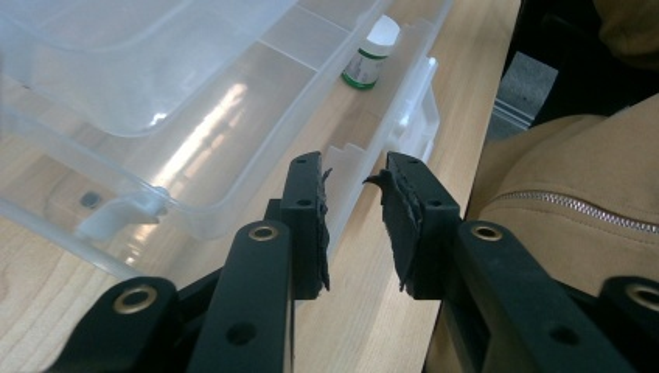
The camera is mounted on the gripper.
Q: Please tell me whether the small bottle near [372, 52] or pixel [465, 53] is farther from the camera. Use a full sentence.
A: Of the two, the small bottle near [372, 52] and pixel [465, 53], the farther is pixel [465, 53].
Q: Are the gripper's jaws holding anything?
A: No, they're empty.
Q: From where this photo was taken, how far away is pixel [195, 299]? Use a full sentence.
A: Seen from the camera, pixel [195, 299] lies at a depth of 0.068 metres.
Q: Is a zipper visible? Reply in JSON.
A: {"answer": "yes"}
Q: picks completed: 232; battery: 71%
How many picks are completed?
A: 232 picks have been completed.
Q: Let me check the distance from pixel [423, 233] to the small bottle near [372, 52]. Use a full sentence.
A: The actual distance between pixel [423, 233] and the small bottle near [372, 52] is close to 0.241 metres.
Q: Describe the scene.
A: A black two-jawed gripper reaches over a light wooden surface holding clear plastic containers. A small container with a white cap and green on its label stands among them. Tan fabric with a metal zipper is visible on the right.
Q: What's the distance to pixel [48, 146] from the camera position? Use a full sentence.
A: Pixel [48, 146] has a depth from the camera of 0.234 metres.
